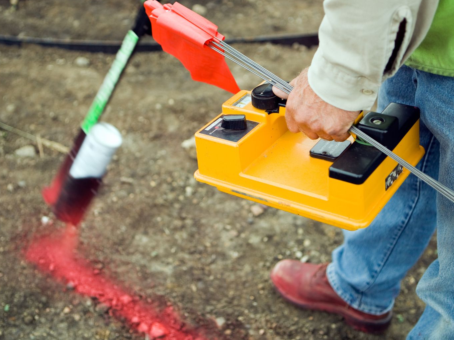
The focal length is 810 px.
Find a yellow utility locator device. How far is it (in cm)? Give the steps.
Location: (304, 160)
Edge pixels: (196, 146), (408, 172)
Apparent size = √((408 - 196)² + (172 - 146)²) = 214 px
Physical size ≈ 33.0 cm
Depth = focal length × physical size / apparent size = 810 × 33.0 / 214 = 124.9 cm
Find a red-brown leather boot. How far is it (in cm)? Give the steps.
Location: (321, 294)
Edge pixels: (273, 267), (385, 329)
Apparent size = √((385 - 273)² + (329 - 267)²) = 128 px
Physical size ≈ 25.7 cm
Depth = focal length × physical size / apparent size = 810 × 25.7 / 128 = 162.6 cm
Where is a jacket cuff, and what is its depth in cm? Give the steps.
Location: (341, 86)
Edge pixels: (309, 69), (373, 103)
Apparent size = √((373 - 309)² + (103 - 69)²) = 72 px
Physical size ≈ 10.0 cm
Depth = focal length × physical size / apparent size = 810 × 10.0 / 72 = 112.5 cm
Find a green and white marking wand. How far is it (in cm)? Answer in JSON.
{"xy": [131, 42], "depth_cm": 156.3}
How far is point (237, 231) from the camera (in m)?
1.839
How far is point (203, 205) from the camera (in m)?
1.908
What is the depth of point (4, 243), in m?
1.771
